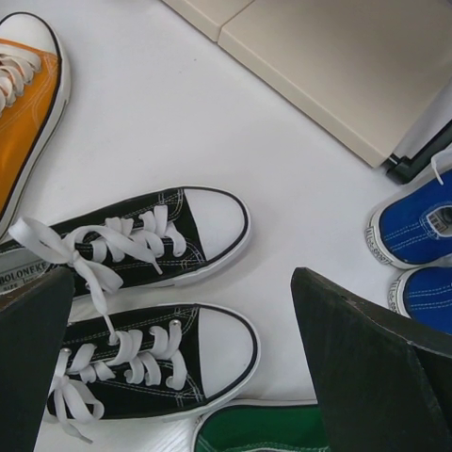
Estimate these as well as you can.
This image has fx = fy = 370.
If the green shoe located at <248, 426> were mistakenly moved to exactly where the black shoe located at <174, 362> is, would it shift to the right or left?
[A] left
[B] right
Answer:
[A] left
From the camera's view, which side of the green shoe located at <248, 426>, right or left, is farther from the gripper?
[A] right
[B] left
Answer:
[A] right
